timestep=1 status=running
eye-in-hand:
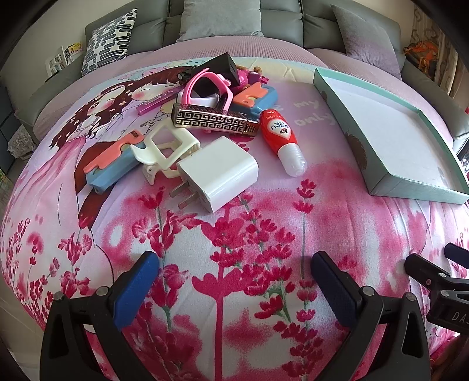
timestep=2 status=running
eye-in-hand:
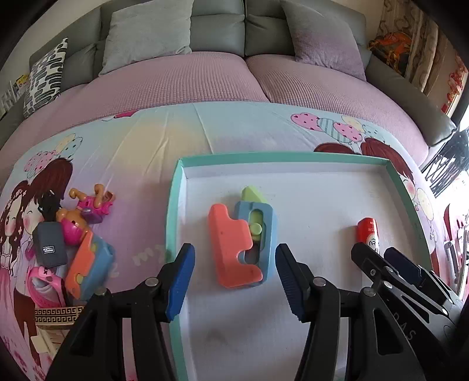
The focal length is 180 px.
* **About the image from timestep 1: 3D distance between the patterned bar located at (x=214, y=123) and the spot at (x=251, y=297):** 13.3 centimetres
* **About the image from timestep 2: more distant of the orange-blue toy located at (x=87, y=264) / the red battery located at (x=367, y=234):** the red battery
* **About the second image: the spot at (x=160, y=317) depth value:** 6.2 centimetres
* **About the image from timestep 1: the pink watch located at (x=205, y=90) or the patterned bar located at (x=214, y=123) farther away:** the pink watch
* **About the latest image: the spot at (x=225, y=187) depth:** 18.4 centimetres
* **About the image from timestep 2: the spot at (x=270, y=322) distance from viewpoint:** 12.1 centimetres
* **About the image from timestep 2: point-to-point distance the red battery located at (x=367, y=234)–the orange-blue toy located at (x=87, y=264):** 27.5 centimetres
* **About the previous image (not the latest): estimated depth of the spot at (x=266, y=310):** 8.9 centimetres
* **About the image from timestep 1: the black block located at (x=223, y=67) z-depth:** 15.3 centimetres
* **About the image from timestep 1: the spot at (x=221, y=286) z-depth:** 9.7 centimetres
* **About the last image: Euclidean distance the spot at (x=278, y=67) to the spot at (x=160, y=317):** 66.3 centimetres
